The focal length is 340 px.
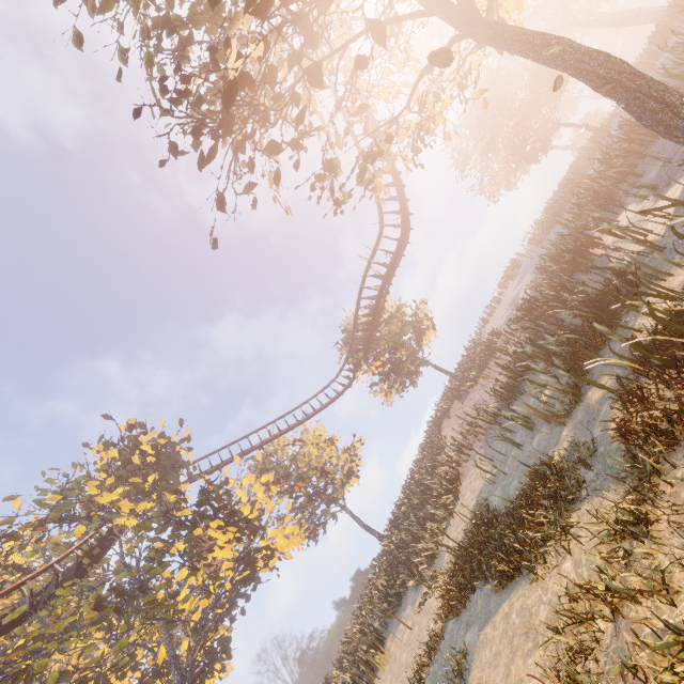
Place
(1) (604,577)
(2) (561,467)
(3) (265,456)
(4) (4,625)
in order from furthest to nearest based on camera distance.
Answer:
(3) (265,456), (4) (4,625), (2) (561,467), (1) (604,577)

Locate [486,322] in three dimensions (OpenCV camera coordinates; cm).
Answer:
(1613, -220, 3809)

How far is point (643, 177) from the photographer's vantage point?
11.2 m

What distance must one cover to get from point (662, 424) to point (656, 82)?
5.54 meters

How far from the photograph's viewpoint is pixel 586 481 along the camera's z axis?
584 centimetres

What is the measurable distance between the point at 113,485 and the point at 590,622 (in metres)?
21.5

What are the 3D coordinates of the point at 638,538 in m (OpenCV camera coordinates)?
(3.45, 2.28, 3.98)

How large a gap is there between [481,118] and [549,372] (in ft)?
106

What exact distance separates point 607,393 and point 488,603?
5.17 m

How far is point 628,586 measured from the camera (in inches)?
154

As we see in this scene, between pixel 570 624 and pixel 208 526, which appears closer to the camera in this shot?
pixel 570 624

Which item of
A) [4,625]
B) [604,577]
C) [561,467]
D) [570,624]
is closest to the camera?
[604,577]

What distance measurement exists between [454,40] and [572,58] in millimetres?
2344

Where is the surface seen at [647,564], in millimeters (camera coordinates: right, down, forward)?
(3396, 2480, 3807)

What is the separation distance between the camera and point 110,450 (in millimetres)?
20062

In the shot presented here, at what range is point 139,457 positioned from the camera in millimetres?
21062

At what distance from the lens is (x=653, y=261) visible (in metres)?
7.66

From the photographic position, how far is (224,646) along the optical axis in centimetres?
2080

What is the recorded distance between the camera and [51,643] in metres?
12.4

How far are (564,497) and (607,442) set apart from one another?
1.22m

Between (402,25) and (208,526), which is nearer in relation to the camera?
(402,25)

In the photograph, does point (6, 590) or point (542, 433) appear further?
point (6, 590)

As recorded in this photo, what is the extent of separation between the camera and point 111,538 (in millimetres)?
19047
